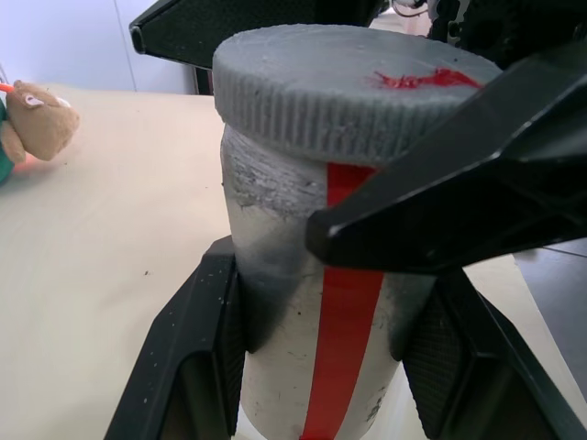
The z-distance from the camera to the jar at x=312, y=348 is 6.9 centimetres.
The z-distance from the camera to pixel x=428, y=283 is 6.5 centimetres.
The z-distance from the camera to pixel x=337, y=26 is 7.9 centimetres.
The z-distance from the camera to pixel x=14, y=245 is 31.3 centimetres.
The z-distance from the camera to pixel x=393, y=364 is 7.8 centimetres.
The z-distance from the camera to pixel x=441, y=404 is 6.3 centimetres.
